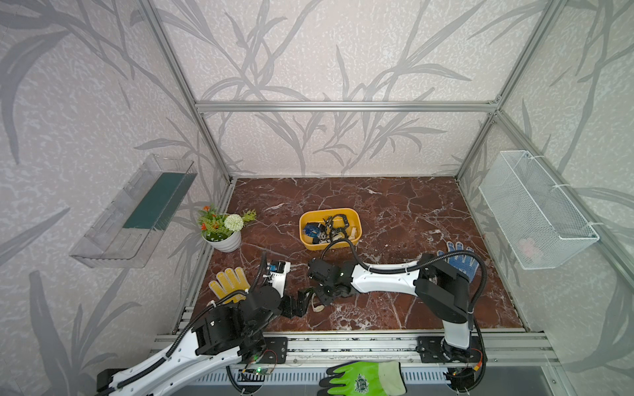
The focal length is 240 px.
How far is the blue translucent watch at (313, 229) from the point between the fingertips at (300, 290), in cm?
28.8
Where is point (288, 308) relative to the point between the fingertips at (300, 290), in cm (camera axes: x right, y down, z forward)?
-1.8, 0.6, -10.4
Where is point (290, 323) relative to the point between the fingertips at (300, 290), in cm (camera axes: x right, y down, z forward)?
-4.6, 13.9, 7.6
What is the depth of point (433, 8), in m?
0.74
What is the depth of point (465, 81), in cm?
90.9
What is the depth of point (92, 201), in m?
0.58
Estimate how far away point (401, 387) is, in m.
0.68
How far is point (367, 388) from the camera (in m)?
0.68
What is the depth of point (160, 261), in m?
0.81
